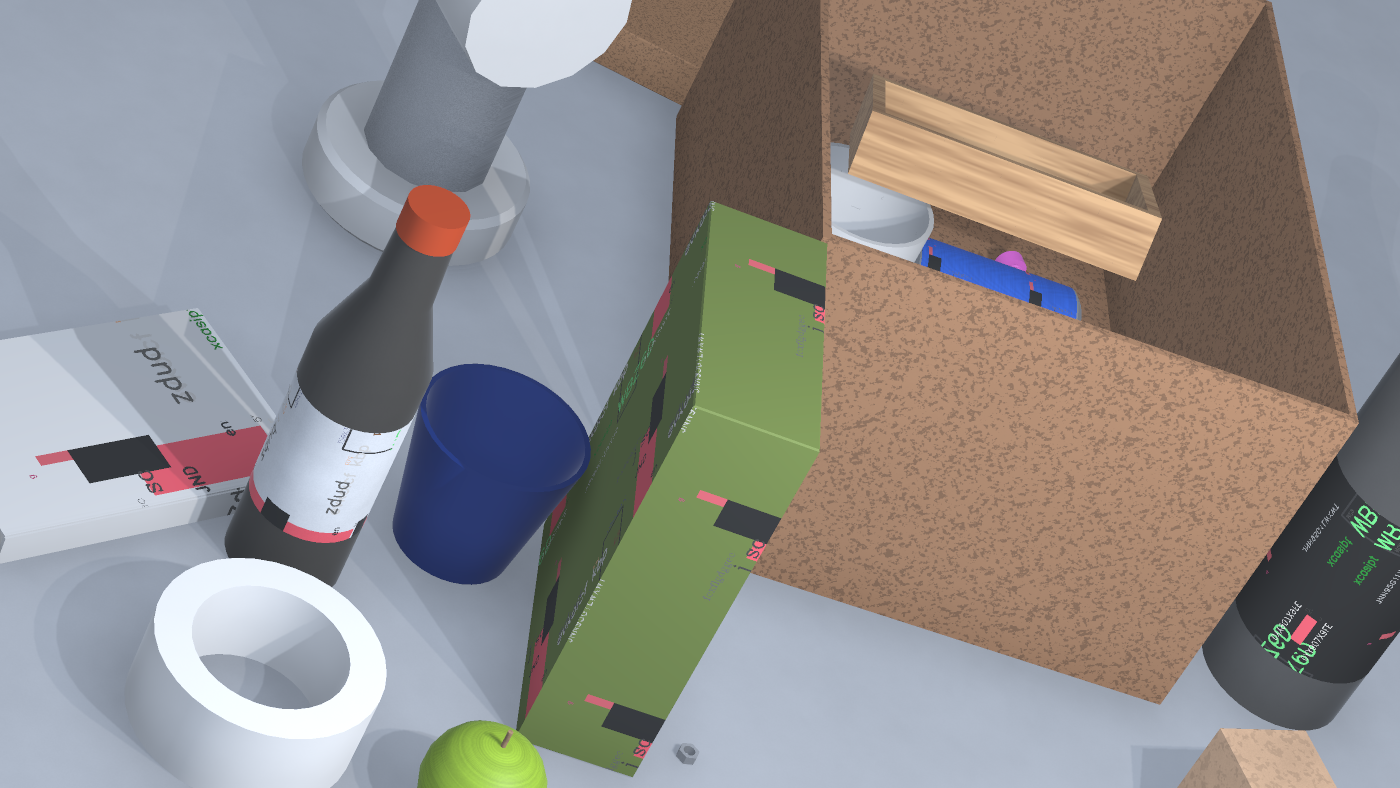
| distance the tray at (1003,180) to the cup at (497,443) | 0.34 m. |
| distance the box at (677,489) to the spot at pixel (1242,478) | 0.36 m. |
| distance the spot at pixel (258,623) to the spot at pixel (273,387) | 0.20 m. |
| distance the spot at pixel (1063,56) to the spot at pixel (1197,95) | 0.09 m. |
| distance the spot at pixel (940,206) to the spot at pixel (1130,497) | 0.21 m. |
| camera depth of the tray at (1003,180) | 1.85 m. |
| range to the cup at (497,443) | 1.71 m. |
